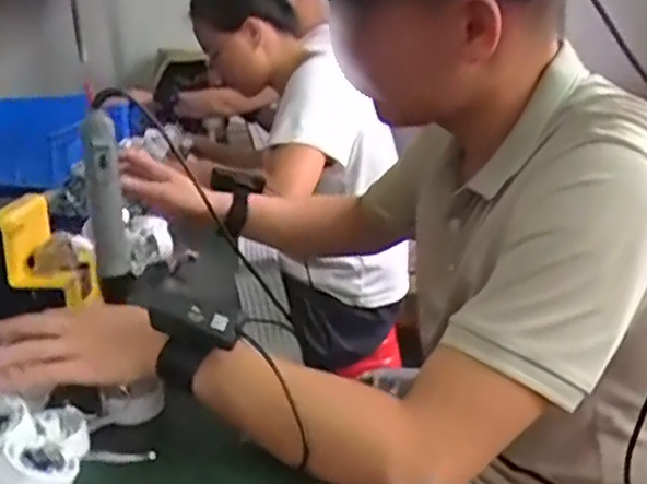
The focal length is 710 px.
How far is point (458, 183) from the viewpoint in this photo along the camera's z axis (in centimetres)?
73.0

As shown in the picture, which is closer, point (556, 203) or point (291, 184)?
point (556, 203)

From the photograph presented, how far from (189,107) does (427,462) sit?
1549 mm

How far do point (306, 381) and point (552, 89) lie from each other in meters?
0.287

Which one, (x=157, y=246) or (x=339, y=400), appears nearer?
(x=339, y=400)

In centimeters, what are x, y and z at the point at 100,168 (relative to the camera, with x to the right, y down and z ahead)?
(-21.1, -6.9, 67.2)

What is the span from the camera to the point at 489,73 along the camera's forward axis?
559 mm

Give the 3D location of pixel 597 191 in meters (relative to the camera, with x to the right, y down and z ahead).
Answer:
(0.201, -0.037, 0.527)

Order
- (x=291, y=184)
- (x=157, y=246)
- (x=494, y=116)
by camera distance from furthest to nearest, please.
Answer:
(x=291, y=184) > (x=157, y=246) > (x=494, y=116)

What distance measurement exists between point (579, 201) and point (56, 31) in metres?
1.802

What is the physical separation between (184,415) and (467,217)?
32.3 centimetres

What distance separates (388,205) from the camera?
89.2cm

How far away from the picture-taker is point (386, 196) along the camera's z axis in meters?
0.884

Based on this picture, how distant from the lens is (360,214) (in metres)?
0.933

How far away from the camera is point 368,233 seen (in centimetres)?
95.4

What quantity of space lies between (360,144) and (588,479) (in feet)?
2.244

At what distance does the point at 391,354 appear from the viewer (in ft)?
4.781

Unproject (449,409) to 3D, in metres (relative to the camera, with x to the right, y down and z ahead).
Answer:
(0.093, 0.123, 0.526)

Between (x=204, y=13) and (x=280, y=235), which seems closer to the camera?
(x=280, y=235)

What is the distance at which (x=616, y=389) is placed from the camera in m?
0.658

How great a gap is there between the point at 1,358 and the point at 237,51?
2.798 feet

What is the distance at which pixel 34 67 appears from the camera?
6.616 feet

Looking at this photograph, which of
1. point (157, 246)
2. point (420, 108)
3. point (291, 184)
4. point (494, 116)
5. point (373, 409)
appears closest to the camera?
point (373, 409)
